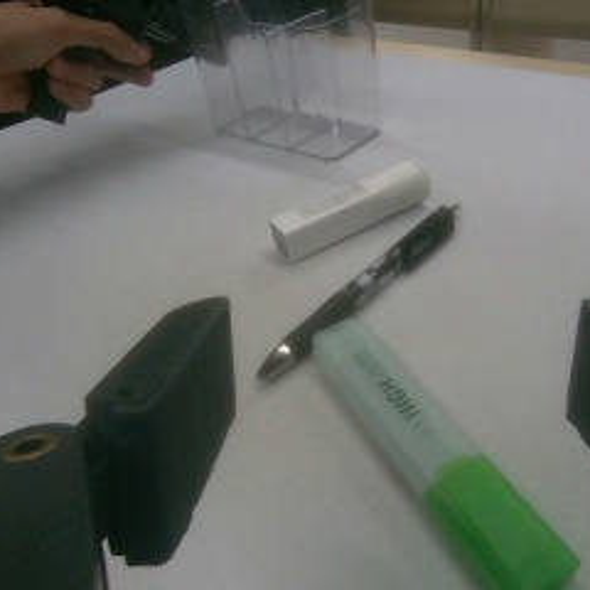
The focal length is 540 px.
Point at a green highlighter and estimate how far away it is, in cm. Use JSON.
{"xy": [522, 559], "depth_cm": 13.9}
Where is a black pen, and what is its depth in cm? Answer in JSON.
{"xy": [431, 232], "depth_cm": 27.2}
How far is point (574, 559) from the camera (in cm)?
13.8
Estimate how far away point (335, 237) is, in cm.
28.5
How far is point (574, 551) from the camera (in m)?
0.141
